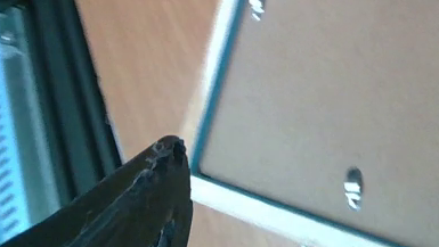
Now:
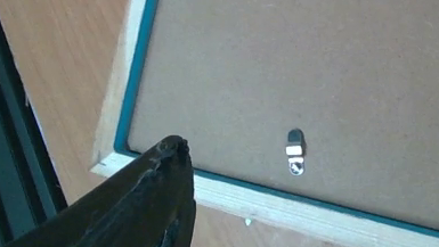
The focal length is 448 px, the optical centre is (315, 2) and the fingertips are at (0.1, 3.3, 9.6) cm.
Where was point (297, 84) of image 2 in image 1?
[358, 127]
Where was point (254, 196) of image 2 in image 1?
[313, 226]
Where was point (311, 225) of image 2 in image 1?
out of view
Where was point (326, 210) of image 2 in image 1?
[379, 245]
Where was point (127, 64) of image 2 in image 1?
[203, 96]
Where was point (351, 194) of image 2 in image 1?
[403, 232]
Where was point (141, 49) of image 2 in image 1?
[217, 84]
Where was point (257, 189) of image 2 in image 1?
[315, 220]
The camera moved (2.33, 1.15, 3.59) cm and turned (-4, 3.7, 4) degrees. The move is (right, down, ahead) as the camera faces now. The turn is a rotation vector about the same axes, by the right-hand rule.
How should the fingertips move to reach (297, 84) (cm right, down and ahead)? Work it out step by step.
Same point in image 1: (358, 127)
Lens distortion: small
With the camera's turn undone = (358, 127) rotated by (4, -3.7, -4) degrees = (336, 91)
Parallax in x = 336 − 297 = 39 px
Pixels from centre = 336 − 315 = 21 px
Depth = (focal length × move right − pixels from centre × move ahead) / parallax = (448 × 2.33 − 21 × 3.59) / 39 = (1043.84 − 75.39) / 39 = 968.45 / 39 = 24.8 cm
Right of the camera = (x − centre x) × depth / focal length = (297 − 315) × 24.8 / 448 = -1.0 cm
Down from the camera = (y − centre y) × depth / focal length = (84 − 2) × 24.8 / 448 = 4.5 cm
Offset = (right, down, depth) − fingertips = (-1.0, 4.5, 24.8) − (0.1, 3.3, 9.6) = (-1.1, 1.2, 15.2) cm
Is that point where the fingertips would close? no
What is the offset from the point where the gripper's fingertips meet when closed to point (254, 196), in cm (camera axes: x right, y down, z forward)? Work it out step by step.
Same point in image 1: (313, 226)
Lens distortion: small
With the camera's turn undone = (313, 226) rotated by (4, -3.7, -4) degrees = (299, 189)
Parallax in x = 299 − 254 = 45 px
Pixels from centre = 299 − 315 = -16 px
Depth = (focal length × move right − pixels from centre × move ahead) / parallax = (448 × 2.33 − (-16) × 3.59) / 45 = (1043.84 − (-57.44)) / 45 = 1101.28 / 45 = 24.5 cm
Right of the camera = (x − centre x) × depth / focal length = (254 − 315) × 24.5 / 448 = -3.3 cm
Down from the camera = (y − centre y) × depth / focal length = (196 − 2) × 24.5 / 448 = 10.6 cm
Offset = (right, down, depth) − fingertips = (-3.3, 10.6, 24.5) − (0.1, 3.3, 9.6) = (-3.4, 7.3, 14.9) cm
Is that point where the fingertips would close? no
